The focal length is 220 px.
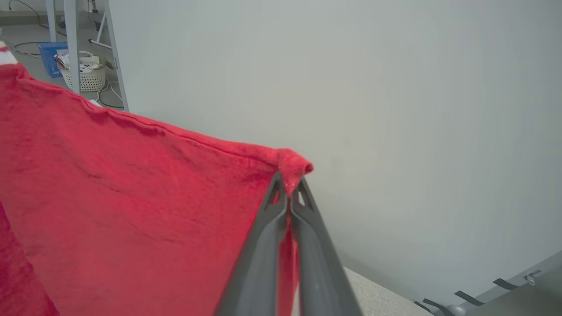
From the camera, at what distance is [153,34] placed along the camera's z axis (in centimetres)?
55.3

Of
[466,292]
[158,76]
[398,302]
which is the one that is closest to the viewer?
[398,302]

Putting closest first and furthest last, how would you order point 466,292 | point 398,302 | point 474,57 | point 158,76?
point 474,57 → point 398,302 → point 466,292 → point 158,76

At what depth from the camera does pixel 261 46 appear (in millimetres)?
430

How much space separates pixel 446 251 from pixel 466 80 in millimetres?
357

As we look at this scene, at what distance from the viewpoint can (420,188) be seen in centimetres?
41.5

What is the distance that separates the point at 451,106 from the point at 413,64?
9.0 centimetres

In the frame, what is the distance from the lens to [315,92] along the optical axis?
42.3 cm

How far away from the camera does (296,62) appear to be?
1.352 feet

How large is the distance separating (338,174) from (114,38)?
0.75 metres

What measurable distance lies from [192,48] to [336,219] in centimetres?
55.3

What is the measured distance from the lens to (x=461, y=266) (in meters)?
0.45

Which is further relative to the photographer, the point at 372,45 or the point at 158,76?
the point at 158,76

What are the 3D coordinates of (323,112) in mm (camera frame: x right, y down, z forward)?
(88, -90, 434)

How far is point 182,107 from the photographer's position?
2.068 feet

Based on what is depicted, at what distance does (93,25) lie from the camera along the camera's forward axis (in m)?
2.33

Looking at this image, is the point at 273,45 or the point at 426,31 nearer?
the point at 426,31

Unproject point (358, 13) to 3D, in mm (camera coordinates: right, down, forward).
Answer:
(123, -223, 330)

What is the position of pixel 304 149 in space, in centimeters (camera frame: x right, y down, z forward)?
(5.6, -1.6, 49.6)

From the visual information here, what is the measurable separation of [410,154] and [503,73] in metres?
0.17

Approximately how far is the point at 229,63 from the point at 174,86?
0.22 m

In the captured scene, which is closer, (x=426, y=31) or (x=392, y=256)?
(x=426, y=31)

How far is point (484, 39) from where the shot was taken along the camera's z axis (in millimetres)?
280
